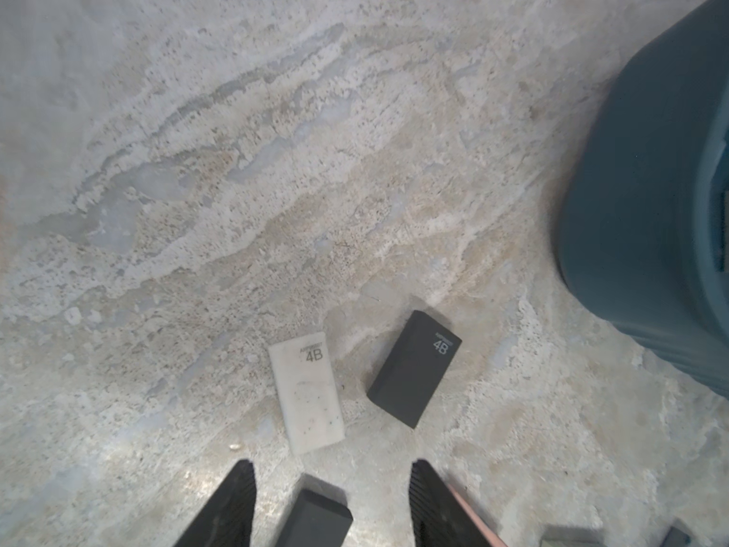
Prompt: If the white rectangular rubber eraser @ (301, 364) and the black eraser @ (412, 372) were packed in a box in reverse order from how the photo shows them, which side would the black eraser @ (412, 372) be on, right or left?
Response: left

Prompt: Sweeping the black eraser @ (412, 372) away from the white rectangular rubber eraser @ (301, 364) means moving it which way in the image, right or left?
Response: right

